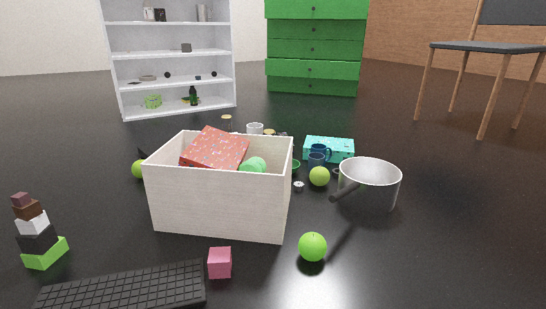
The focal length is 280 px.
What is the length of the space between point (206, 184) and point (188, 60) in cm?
159.4

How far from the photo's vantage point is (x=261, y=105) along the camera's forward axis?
209.0 centimetres

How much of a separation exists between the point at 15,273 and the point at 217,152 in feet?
1.858

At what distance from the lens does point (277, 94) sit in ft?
7.826

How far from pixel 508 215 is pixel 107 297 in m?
1.169

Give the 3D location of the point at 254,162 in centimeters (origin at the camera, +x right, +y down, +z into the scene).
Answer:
(-5.3, 2.3, 79.6)

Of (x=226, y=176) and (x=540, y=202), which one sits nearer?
(x=226, y=176)

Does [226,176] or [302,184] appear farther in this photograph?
[302,184]

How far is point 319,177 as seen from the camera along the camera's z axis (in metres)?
1.033

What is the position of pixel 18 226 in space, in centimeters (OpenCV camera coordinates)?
(-60.2, 17.1, 67.2)

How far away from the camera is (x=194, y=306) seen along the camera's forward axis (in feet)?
2.024

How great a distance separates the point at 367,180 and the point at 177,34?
1644mm

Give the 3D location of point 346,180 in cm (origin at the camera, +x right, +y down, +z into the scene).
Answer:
(23.6, 8.4, 91.7)

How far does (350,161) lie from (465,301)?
1.714 feet

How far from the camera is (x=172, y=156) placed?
911mm

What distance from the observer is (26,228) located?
26.56 inches

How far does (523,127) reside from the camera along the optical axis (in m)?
1.703

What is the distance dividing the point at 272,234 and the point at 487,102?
2291 mm

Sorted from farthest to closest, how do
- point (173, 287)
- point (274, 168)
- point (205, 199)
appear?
point (274, 168) > point (205, 199) > point (173, 287)

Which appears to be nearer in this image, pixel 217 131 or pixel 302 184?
pixel 217 131

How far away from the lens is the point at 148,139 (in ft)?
4.842

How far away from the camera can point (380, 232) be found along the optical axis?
2.752 feet

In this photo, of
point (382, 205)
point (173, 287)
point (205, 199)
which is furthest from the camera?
point (382, 205)
